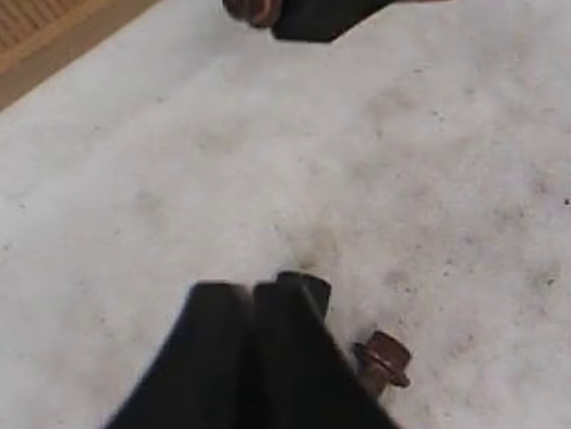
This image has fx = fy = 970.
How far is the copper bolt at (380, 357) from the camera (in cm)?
28.9
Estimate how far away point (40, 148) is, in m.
0.320
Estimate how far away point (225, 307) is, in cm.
10.6
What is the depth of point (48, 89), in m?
0.328
